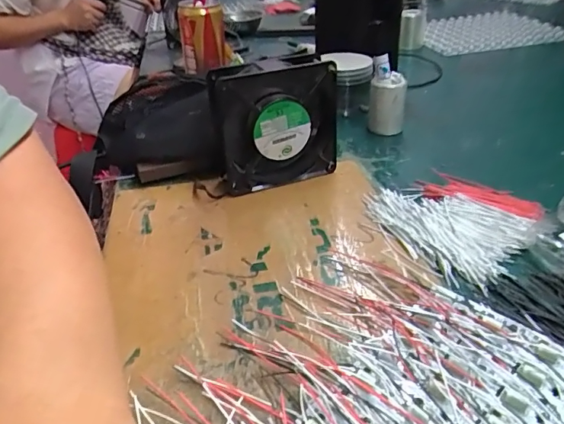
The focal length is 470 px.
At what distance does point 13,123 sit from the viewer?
268 mm

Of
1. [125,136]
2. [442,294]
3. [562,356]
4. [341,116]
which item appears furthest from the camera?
[341,116]

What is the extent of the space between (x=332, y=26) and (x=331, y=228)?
2.191 feet

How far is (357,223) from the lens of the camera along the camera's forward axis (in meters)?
0.43

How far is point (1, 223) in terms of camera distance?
0.24 meters

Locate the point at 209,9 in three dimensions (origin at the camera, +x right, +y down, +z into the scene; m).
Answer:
(-0.089, -0.248, 0.578)

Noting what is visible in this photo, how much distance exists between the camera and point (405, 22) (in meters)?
0.81

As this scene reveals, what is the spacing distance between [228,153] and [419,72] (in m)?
0.41

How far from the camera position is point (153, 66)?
3.128 ft

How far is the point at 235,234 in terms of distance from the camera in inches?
16.56

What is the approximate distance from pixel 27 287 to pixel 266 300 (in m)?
0.17

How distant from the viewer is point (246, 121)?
440 millimetres

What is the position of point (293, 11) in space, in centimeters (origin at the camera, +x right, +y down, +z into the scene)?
(3.0, -50.0, 117.9)

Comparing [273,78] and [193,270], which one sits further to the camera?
[273,78]

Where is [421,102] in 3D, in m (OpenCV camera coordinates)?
(0.191, -0.150, 0.646)

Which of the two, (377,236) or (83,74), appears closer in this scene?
(377,236)

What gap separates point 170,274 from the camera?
38.3cm

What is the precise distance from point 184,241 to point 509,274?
0.871 feet

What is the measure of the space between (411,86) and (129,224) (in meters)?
0.46

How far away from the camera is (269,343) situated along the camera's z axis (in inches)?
12.35

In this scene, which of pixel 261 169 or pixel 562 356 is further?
pixel 261 169

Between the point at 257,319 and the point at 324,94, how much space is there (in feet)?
0.80

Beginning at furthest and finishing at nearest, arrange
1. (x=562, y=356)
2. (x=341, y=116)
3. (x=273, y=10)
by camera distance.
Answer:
(x=273, y=10)
(x=341, y=116)
(x=562, y=356)
